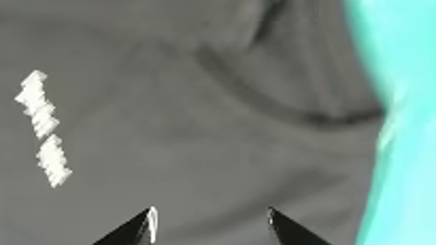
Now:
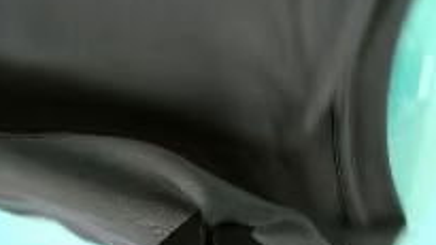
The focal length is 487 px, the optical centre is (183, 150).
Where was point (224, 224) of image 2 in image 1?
on the gripper
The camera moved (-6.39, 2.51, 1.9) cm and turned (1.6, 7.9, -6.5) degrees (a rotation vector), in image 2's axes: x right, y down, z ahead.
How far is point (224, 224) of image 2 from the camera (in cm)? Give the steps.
Match in image 1: it moves with the camera, so can't triangulate
Depth by eye ≈ 15.2 cm
